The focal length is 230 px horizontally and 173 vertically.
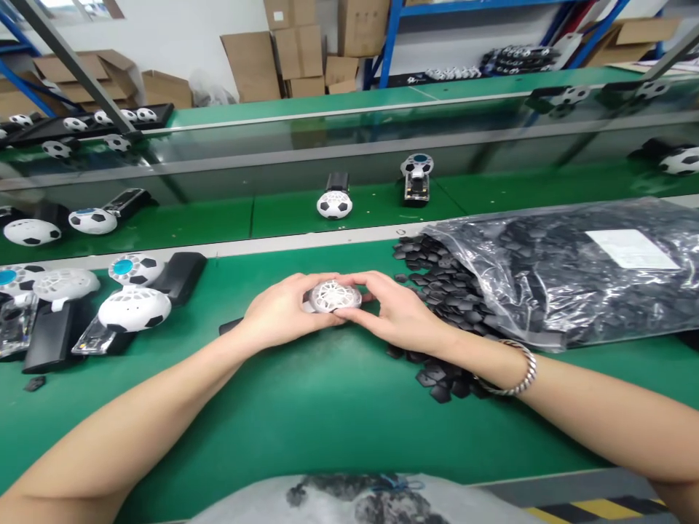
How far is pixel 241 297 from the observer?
307mm

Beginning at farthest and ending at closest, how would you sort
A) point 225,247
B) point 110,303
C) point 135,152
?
1. point 135,152
2. point 225,247
3. point 110,303

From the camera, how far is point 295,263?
36.0 cm

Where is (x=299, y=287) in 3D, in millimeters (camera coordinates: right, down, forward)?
(-54, 36, 238)

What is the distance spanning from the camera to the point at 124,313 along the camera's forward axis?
0.203 meters

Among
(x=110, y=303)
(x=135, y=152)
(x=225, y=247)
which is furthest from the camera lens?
(x=135, y=152)

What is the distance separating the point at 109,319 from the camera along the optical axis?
20.0 centimetres

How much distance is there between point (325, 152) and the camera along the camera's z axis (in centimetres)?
165.3

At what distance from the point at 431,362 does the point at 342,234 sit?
27.5 centimetres

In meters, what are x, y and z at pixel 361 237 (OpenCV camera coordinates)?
(0.019, -0.056, 0.403)

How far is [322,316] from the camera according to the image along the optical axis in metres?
0.235

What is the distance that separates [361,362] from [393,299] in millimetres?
113

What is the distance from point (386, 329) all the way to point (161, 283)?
1.020 feet

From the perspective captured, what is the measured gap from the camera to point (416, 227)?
1.331ft

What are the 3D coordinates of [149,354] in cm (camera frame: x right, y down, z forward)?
(-24.6, 15.3, 24.7)

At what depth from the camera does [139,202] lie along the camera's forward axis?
0.427m

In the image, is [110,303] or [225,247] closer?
[110,303]

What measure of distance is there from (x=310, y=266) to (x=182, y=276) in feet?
0.618

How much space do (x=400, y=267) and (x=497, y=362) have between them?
184 mm

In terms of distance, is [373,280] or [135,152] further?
[135,152]

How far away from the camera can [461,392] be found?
256mm

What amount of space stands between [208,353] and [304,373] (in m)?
0.116

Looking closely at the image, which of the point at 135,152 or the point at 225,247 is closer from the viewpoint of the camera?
the point at 225,247
